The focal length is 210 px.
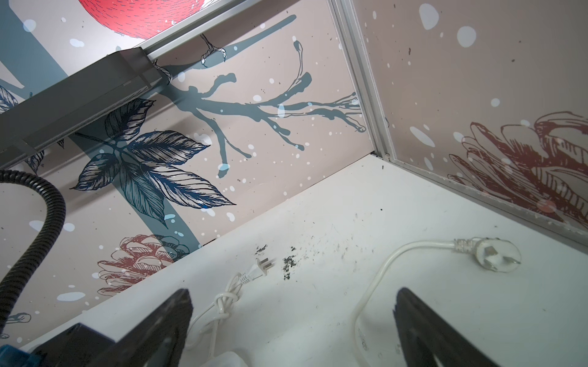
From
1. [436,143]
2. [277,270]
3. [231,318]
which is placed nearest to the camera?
[231,318]

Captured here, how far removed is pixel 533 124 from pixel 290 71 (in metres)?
0.428

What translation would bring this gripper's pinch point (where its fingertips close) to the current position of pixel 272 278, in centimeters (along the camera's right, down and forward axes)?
(-3.4, 10.4, 25.1)

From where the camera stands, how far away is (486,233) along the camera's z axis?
0.808 ft

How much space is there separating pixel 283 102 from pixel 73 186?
54.2cm

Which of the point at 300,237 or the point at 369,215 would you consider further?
the point at 300,237

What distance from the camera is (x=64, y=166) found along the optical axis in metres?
0.481

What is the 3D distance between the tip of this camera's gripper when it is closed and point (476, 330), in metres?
0.200

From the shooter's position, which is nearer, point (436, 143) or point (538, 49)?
point (538, 49)

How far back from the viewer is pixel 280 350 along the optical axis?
0.245 meters

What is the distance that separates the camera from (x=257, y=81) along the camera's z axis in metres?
0.494

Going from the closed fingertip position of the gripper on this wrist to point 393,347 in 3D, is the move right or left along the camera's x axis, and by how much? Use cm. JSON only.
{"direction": "right", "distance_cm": 9.8}

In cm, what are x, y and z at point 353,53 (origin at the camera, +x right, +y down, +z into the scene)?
(13.9, -27.5, 47.7)

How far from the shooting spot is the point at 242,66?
0.480 meters

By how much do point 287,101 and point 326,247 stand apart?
345 mm

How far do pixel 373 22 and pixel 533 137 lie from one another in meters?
0.311

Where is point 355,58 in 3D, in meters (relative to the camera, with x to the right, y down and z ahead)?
(0.145, -0.266, 0.481)

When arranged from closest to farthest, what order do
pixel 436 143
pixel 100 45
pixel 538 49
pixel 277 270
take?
pixel 538 49, pixel 277 270, pixel 436 143, pixel 100 45

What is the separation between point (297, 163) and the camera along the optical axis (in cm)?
57.1

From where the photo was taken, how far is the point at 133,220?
0.543 m

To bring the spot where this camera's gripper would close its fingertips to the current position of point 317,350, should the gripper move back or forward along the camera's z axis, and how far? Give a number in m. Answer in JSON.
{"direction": "forward", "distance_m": 0.133}

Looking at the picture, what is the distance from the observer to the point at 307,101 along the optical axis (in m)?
0.526

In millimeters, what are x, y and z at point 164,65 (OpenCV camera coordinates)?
(-285, -238, 457)

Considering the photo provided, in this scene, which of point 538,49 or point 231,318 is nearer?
point 538,49

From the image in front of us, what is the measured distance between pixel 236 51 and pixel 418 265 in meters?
0.515

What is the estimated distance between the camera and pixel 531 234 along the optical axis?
22.3 centimetres

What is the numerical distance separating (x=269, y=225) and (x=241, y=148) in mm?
201
